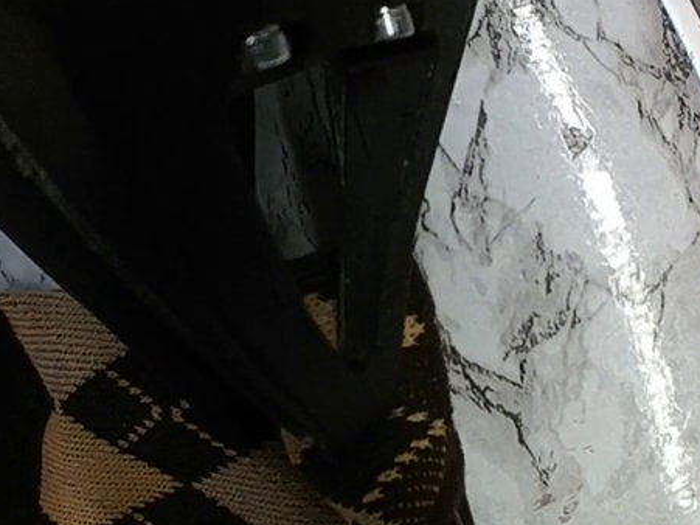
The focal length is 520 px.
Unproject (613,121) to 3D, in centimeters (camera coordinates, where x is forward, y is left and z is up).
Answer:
(10.1, -5.7, 3.1)

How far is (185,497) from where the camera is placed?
11.1cm

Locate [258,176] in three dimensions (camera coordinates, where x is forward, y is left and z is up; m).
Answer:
(0.117, 0.021, 0.019)

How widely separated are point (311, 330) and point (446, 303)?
4.8 cm

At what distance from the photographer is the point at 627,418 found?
0.099 metres

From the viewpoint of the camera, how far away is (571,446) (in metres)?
0.101

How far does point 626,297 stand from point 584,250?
0.045ft

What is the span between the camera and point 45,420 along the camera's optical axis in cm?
11.9

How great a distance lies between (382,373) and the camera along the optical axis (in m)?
0.084

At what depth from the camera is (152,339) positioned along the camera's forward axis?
0.278 ft

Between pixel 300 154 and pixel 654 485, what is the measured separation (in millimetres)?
110

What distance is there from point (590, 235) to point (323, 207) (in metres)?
0.058

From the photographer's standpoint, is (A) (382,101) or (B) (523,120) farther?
(B) (523,120)

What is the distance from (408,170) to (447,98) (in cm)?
1.2

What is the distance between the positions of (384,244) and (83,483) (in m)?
0.102

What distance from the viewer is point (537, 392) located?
4.06 inches

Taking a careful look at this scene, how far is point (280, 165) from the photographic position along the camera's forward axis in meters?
0.116

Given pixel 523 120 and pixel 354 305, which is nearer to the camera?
pixel 354 305

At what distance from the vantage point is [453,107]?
0.108m

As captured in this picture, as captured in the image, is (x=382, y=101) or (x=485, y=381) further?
(x=485, y=381)

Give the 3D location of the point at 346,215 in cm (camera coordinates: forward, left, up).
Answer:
(7.6, 0.0, 0.7)
